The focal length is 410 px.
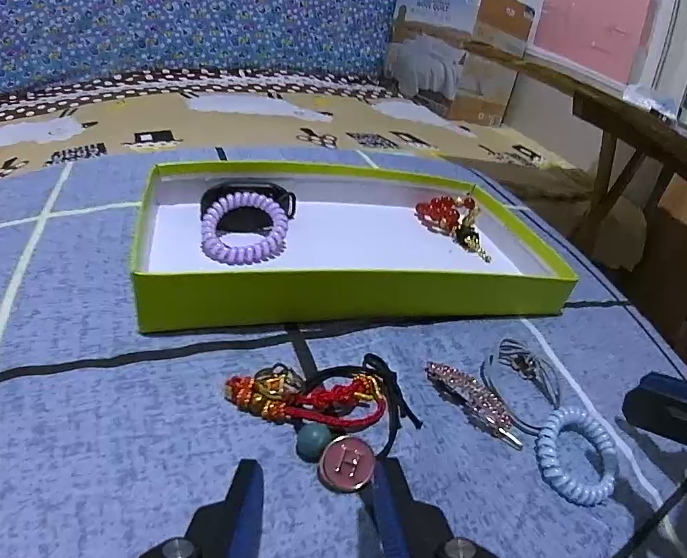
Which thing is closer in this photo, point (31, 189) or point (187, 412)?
point (187, 412)

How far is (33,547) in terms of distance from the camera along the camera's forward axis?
0.282ft

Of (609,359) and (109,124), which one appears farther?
(109,124)

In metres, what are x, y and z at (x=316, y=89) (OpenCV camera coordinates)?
(-0.076, -0.617, 1.233)

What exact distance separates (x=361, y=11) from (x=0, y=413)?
1.606 metres

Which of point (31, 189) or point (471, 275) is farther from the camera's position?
point (31, 189)

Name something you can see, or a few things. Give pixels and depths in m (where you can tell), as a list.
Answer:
- blue checked cloth (54, 440): 0.122 m
- green tray (348, 306): 0.206 m
- yellow patterned sheet (255, 123): 0.788 m
- pink rhinestone clip (470, 401): 0.182 m
- purple coil hair tie (242, 234)
- grey cord bracelet (520, 366)

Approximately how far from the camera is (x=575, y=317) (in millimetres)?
278

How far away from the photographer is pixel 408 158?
0.493 meters

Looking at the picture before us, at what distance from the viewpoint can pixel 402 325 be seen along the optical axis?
0.221m

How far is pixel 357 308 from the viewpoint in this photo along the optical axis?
20.9 centimetres

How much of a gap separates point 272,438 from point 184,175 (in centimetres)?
21.4

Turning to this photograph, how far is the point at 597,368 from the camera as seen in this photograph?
0.236 m

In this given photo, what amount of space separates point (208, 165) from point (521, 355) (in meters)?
0.248

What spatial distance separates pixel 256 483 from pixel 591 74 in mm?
1550

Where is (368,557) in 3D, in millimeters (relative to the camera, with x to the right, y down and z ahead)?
(9, 90, 113)

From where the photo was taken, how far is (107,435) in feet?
0.429

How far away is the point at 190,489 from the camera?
0.401 feet
